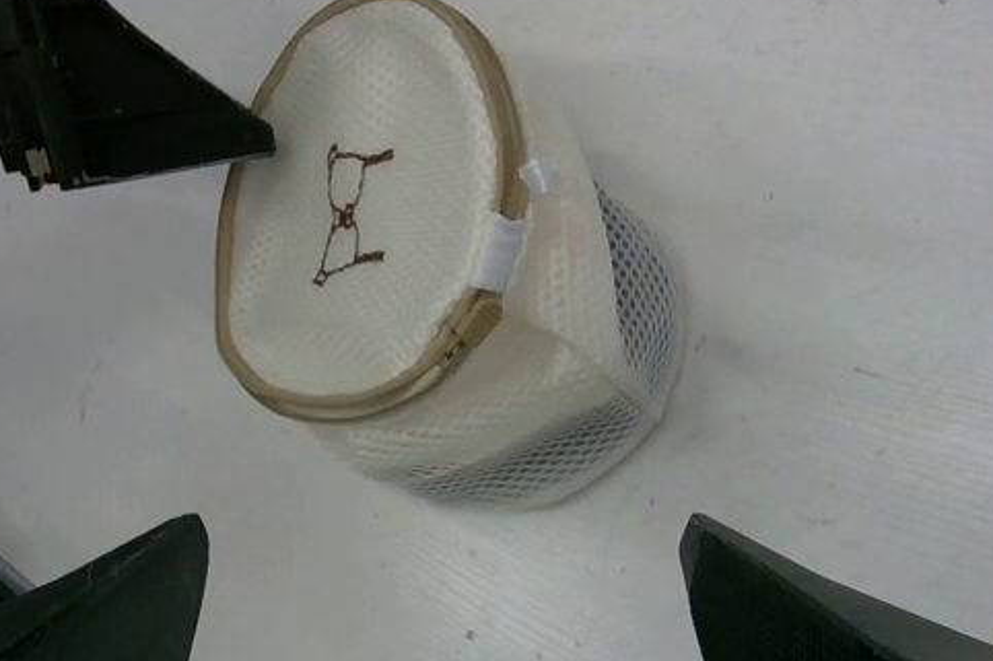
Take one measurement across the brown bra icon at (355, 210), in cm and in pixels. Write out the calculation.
Real span ≈ 4.3 cm
Endpoints: (349, 267), (361, 155)
Apparent span = √((361 − 349)² + (267 − 155)²) = 113 px
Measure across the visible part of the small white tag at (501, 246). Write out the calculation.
Real span ≈ 2.3 cm
Endpoints: (488, 289), (511, 219)
Apparent span = √((511 − 488)² + (289 − 219)²) = 74 px
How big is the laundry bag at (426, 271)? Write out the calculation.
Real span ≈ 21.3 cm
Endpoints: (253, 103), (619, 460)
Apparent span = √((619 − 253)² + (460 − 103)²) = 511 px
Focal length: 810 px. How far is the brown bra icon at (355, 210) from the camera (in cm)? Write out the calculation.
Depth = focal length × real span ÷ apparent span = 810 × 4.3 ÷ 113 = 30.8 cm
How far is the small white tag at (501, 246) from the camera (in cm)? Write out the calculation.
Depth = focal length × real span ÷ apparent span = 810 × 2.3 ÷ 74 = 25.2 cm
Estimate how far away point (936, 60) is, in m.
0.303
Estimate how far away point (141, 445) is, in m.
0.498
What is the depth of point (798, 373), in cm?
30.8
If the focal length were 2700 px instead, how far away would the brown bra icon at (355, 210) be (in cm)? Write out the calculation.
Depth = focal length × real span ÷ apparent span = 2700 × 4.3 ÷ 113 = 102.7 cm
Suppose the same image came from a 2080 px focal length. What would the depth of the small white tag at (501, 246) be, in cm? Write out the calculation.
Depth = focal length × real span ÷ apparent span = 2080 × 2.3 ÷ 74 = 64.6 cm
